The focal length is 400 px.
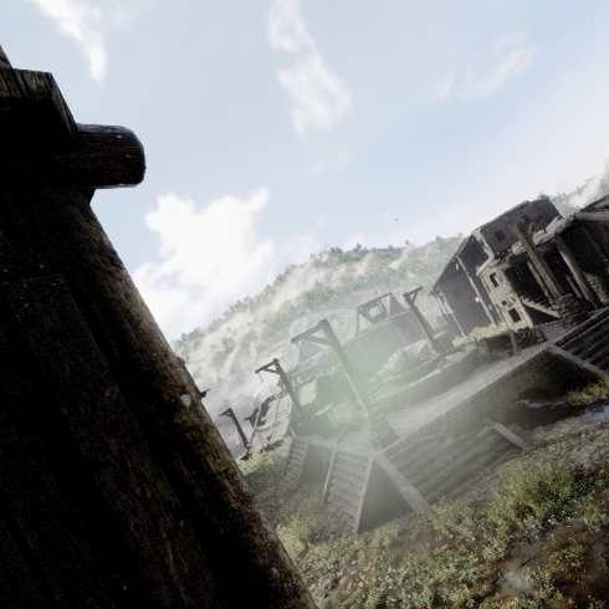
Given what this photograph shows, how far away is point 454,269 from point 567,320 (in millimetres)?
29826

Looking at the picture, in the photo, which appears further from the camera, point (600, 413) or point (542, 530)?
point (600, 413)

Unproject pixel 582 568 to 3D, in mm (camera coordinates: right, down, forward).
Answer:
(4767, 4564, 6862)

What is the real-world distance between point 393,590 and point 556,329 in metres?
13.9

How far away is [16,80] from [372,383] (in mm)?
42976

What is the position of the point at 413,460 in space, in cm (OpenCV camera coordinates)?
(334, 486, 1228)

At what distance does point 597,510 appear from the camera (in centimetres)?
802

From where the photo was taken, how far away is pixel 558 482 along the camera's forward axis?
31.2ft

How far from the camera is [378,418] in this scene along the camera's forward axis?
1359 centimetres

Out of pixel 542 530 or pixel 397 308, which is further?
pixel 397 308

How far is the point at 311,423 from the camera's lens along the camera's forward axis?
74.9 ft

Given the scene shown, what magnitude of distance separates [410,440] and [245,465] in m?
23.2

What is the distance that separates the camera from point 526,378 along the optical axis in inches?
574

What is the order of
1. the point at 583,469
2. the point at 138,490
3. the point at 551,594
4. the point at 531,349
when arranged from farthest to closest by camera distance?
the point at 531,349, the point at 583,469, the point at 551,594, the point at 138,490

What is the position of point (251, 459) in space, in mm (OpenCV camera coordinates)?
(-4728, 13682, 34269)

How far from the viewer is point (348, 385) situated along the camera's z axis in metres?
36.2

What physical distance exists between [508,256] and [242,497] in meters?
27.9

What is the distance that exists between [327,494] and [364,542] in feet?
14.3

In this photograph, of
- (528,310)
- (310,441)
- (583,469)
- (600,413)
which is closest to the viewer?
(583,469)

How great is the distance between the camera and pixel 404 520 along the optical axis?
11.2m

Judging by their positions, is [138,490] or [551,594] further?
[551,594]

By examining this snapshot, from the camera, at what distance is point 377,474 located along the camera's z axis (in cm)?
1235

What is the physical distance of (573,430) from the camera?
38.2 feet
